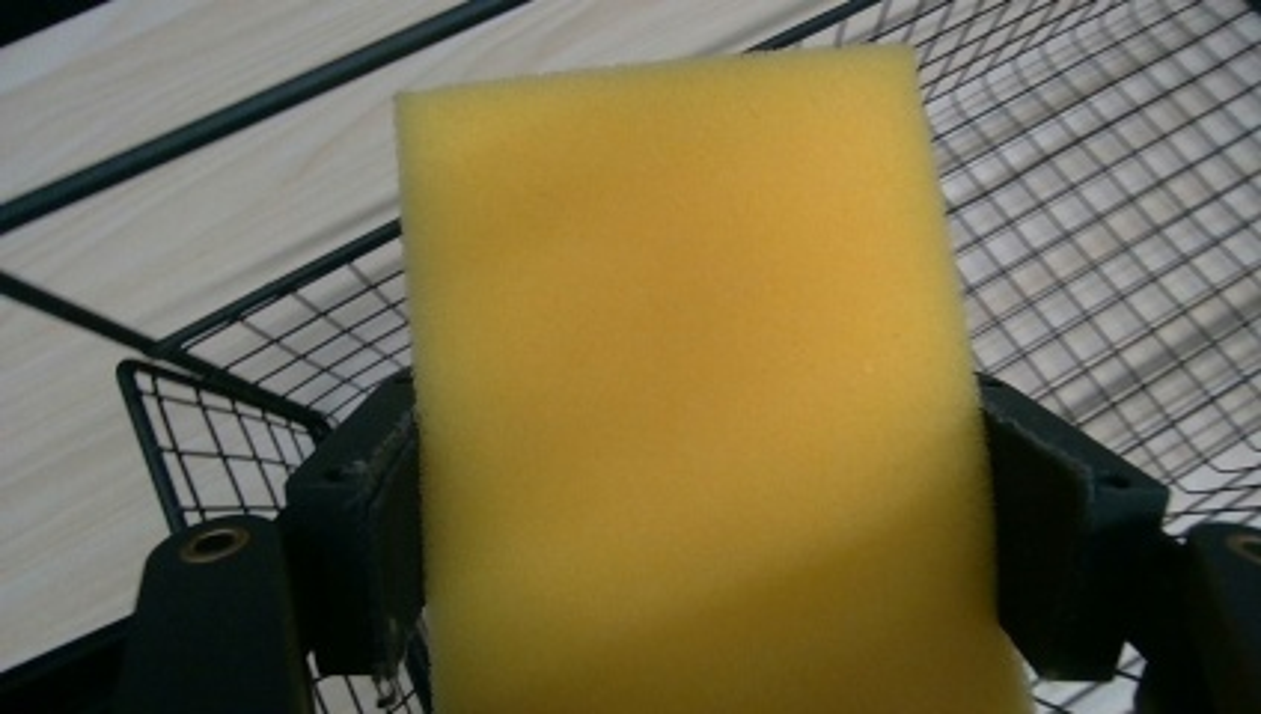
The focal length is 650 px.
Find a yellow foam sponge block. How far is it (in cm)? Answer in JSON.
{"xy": [706, 486], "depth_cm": 7.7}
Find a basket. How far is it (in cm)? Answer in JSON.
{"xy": [1092, 96], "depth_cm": 22.3}
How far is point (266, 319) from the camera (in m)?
0.214
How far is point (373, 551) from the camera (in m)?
0.066
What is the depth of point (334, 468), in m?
0.068
